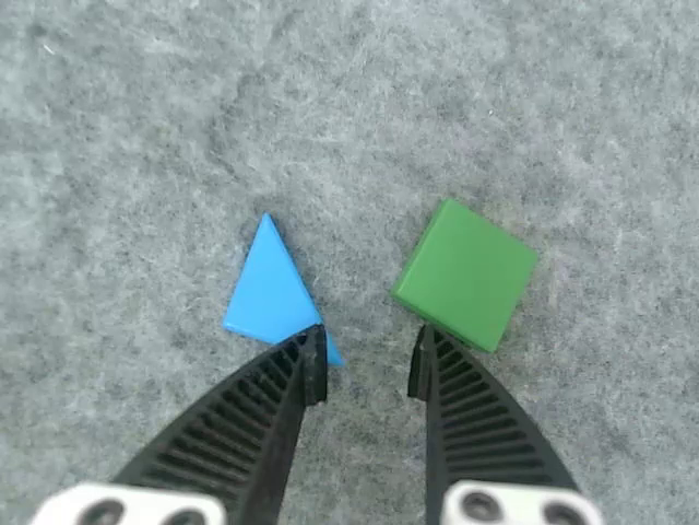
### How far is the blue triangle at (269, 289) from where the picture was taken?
From the lens, the blue triangle at (269, 289) is about 137 mm away.

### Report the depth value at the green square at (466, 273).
The green square at (466, 273) appears at a camera distance of 150 mm.

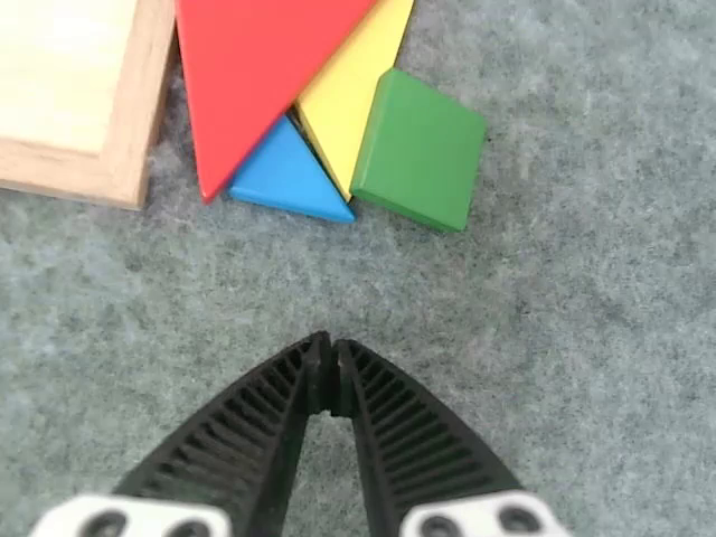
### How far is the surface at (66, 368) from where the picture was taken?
From the lens, the surface at (66, 368) is about 126 mm away.

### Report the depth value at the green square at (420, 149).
The green square at (420, 149) appears at a camera distance of 144 mm.

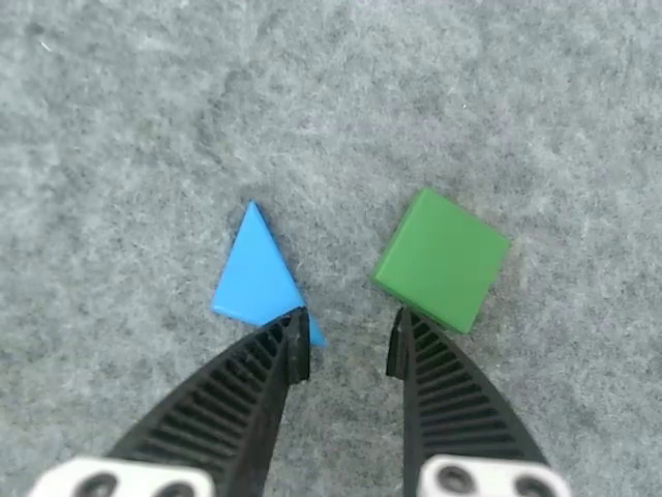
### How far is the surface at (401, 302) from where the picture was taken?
From the lens, the surface at (401, 302) is about 155 mm away.

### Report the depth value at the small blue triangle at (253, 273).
The small blue triangle at (253, 273) appears at a camera distance of 137 mm.

